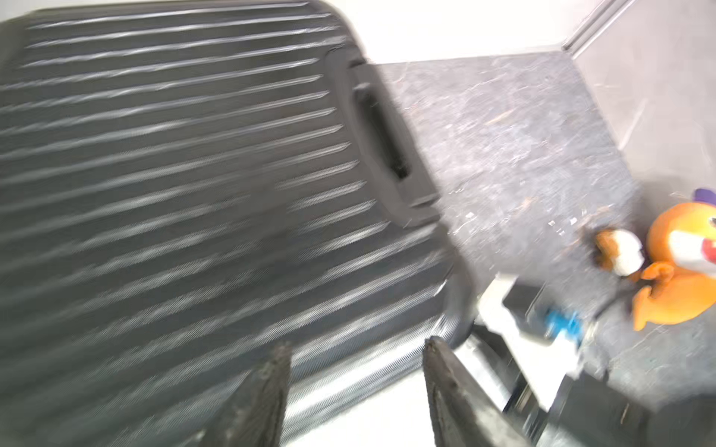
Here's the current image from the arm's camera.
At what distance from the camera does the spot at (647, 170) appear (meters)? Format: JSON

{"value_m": 0.544}

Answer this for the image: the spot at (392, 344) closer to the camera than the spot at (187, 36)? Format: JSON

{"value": true}

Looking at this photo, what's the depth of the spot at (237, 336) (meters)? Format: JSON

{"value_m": 0.169}

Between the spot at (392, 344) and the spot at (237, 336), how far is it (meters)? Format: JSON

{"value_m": 0.106}

